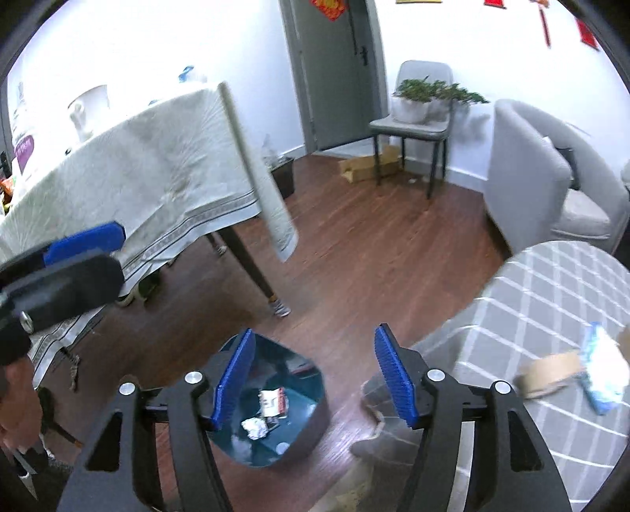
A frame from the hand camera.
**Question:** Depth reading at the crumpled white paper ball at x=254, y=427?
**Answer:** Roughly 50.0 cm.

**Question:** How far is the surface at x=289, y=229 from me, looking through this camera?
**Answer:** Roughly 54.5 cm.

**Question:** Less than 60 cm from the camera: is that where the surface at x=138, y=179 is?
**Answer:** Yes.

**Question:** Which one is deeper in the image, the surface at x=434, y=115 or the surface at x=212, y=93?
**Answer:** The surface at x=434, y=115.

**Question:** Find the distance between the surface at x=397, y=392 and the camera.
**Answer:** Roughly 7.9 cm.

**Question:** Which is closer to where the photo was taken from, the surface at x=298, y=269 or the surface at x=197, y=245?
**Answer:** The surface at x=298, y=269.

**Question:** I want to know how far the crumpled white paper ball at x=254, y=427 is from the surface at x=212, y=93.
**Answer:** Roughly 73.8 cm.

